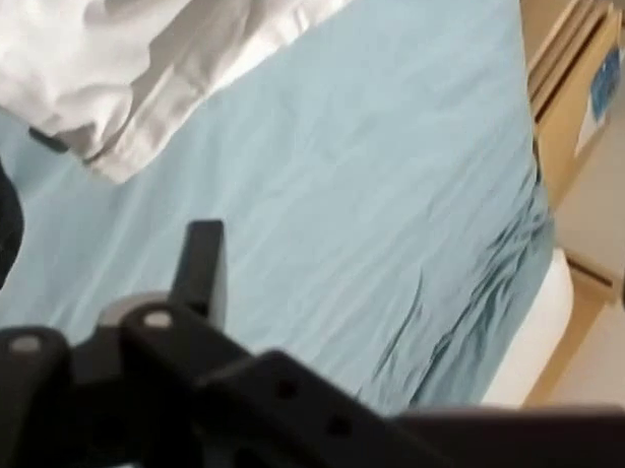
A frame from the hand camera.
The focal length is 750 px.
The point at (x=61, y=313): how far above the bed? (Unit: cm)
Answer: ~0.0 cm
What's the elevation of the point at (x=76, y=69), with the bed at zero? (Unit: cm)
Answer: ~2.6 cm
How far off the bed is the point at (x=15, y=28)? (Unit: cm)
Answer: ~1.6 cm
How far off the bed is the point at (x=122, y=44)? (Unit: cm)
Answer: ~3.4 cm
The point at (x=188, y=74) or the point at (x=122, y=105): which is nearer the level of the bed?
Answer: The point at (x=122, y=105)
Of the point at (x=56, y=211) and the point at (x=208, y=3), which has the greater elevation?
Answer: The point at (x=208, y=3)
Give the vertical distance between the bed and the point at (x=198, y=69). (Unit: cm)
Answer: ~7.8 cm
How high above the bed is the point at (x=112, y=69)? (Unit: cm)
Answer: ~3.4 cm
